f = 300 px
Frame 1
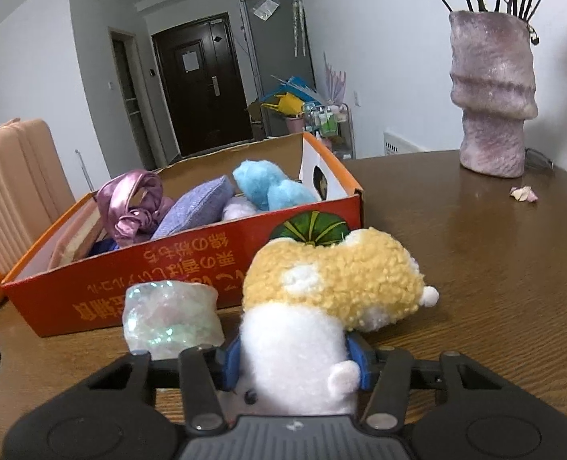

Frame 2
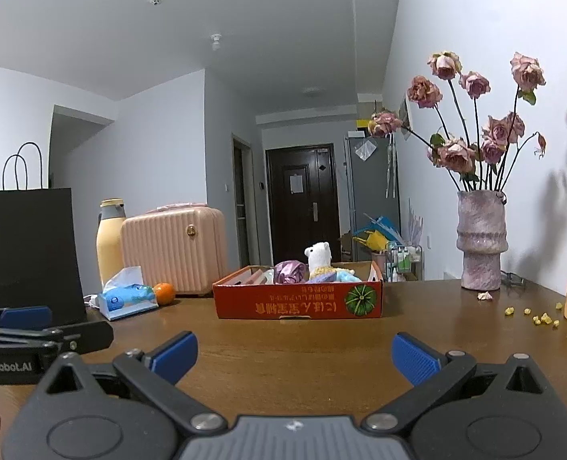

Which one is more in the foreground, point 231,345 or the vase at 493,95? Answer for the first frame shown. Point 231,345.
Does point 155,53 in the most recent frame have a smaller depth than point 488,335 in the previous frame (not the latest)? No.
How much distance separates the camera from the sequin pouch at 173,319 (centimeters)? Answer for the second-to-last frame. 14.1 cm.
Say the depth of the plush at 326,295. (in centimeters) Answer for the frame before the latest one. 12.5 cm.
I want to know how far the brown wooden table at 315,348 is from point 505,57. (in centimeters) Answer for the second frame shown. 96.8 cm.
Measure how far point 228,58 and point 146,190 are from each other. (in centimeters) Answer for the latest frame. 174.4 cm.
